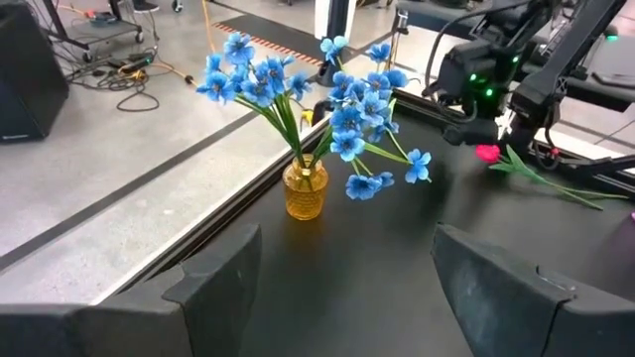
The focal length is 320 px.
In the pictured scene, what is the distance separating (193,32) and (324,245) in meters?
3.60

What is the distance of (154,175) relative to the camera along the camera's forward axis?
5.827 ft

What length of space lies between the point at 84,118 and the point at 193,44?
1.44 metres

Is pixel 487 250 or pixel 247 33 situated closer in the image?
pixel 487 250

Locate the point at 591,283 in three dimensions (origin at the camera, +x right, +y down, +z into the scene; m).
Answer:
(0.425, 0.160, 0.498)

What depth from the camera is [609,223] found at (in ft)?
1.95

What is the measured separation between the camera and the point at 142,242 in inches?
57.12

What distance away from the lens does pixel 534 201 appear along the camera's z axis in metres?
0.62

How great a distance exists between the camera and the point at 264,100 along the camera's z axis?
1.284ft

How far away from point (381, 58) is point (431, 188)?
0.30 metres

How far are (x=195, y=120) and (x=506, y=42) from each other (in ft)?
6.75

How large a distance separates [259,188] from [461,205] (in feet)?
1.23

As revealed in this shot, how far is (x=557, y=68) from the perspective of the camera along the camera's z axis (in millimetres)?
606

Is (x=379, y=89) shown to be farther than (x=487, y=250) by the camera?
Yes

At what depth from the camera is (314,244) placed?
0.51 m

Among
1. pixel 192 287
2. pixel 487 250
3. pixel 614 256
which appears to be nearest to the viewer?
pixel 192 287

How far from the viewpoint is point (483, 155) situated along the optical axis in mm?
708

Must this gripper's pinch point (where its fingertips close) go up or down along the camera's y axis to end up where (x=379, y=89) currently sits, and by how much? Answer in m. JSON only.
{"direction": "up", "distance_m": 0.124}

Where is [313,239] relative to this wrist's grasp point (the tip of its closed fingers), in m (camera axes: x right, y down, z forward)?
(-0.022, 0.074, 0.408)

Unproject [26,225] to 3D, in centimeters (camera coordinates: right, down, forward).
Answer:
(-137.1, 20.6, 148.1)

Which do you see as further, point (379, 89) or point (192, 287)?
point (379, 89)

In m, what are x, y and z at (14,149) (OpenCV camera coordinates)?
(-1.783, -0.187, 1.852)

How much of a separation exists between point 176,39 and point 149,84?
3.303 ft

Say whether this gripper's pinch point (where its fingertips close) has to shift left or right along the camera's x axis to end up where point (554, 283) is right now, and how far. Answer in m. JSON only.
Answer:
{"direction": "right", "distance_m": 0.038}

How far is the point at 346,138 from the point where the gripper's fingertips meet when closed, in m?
0.22

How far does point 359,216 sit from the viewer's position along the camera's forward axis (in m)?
0.56

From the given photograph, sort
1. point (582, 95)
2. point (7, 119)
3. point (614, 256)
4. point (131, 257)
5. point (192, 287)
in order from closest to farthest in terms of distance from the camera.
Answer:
1. point (192, 287)
2. point (614, 256)
3. point (582, 95)
4. point (131, 257)
5. point (7, 119)
